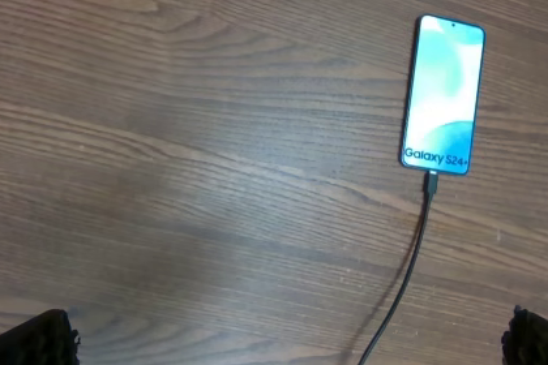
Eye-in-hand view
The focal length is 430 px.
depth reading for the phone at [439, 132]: 0.428 metres.
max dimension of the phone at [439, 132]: 0.156 metres.
